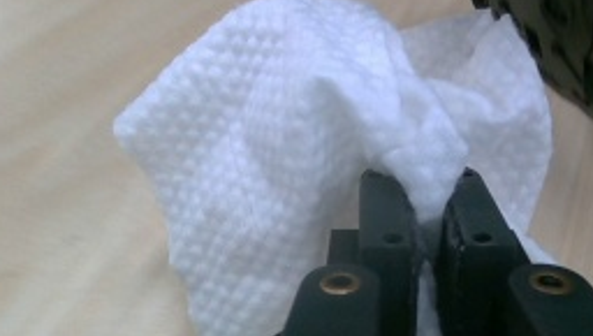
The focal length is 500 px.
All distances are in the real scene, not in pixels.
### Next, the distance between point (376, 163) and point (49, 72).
124 mm

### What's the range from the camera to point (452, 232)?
77 mm

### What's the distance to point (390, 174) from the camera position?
89 mm

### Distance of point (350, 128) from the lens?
91 mm

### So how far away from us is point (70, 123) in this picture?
160 mm

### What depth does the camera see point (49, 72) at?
169 mm

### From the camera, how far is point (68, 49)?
175 mm

